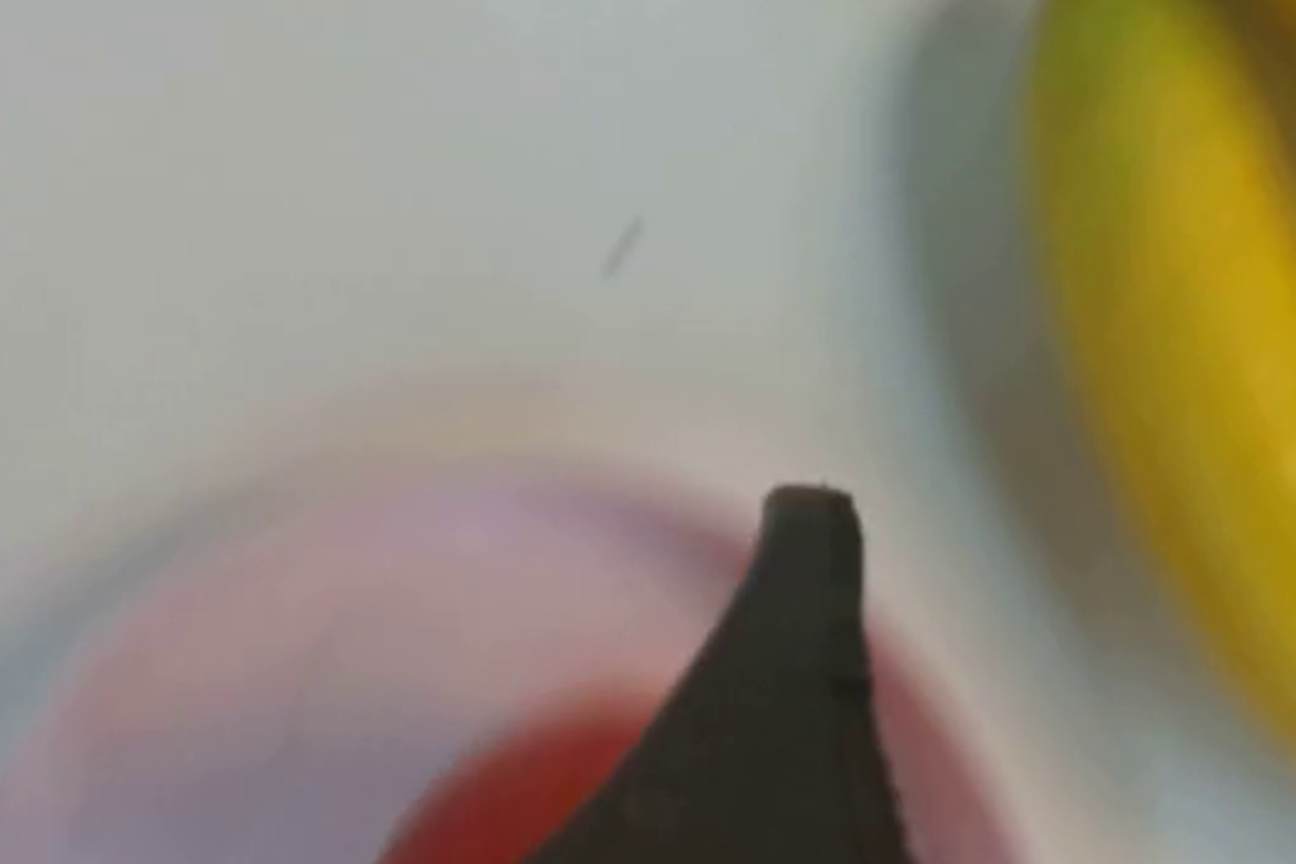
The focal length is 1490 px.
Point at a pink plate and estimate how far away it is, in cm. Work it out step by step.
Position in the image: (260, 717)
Opposite edges: (257, 537), (413, 803)
Size in the image = sqrt((413 - 257)**2 + (803 - 537)**2) = 308 px
Actual size ~ 5.4 cm
Distance = focal length * actual size / size in the image = 1490 * 5.4 / 308 = 26.1 cm
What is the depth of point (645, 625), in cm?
25.8
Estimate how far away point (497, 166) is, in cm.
26.7
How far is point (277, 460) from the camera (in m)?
0.265
